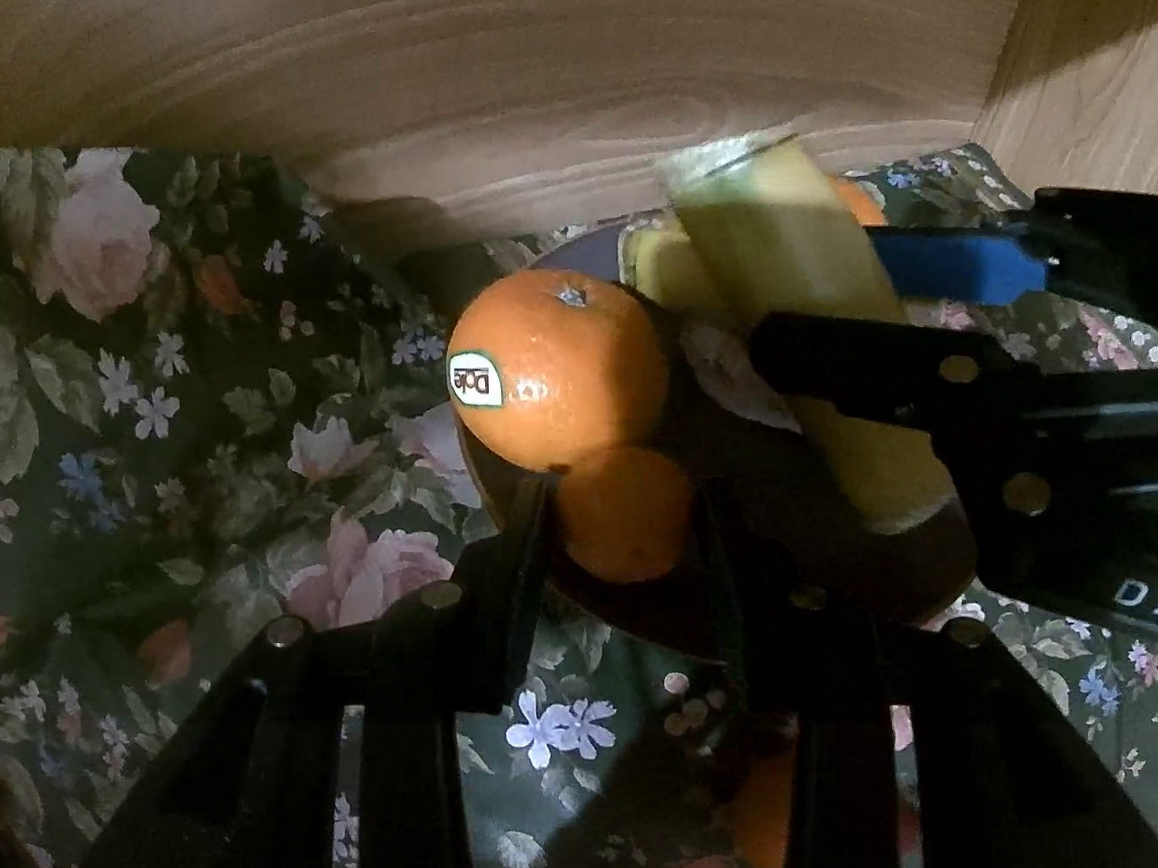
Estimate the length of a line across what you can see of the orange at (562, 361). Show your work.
Physical size ≈ 5.6 cm
Endpoints: (452, 401), (653, 330)
Size in pixels = √((653 - 452)² + (401 - 330)²) = 213 px
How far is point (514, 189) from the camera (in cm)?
22.2
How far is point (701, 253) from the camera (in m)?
0.119
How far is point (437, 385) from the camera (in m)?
0.196
